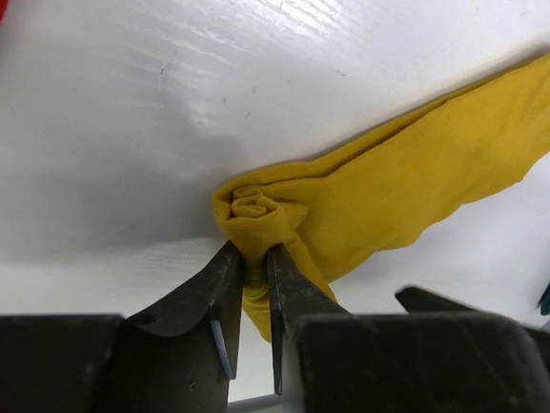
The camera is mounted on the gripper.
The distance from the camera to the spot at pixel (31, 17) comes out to 87 mm.
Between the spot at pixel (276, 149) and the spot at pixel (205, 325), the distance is 85 mm.
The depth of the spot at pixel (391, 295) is 266 mm.
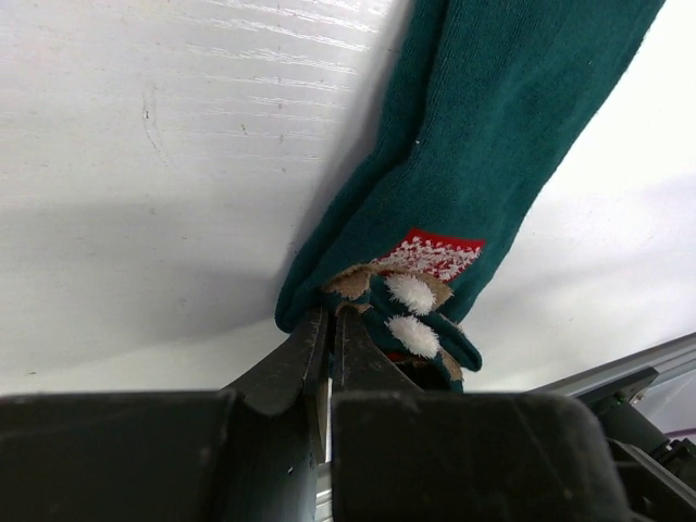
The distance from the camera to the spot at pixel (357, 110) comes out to 116 mm.
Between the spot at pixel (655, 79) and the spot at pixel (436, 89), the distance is 119 mm.
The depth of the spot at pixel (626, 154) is 192 mm.
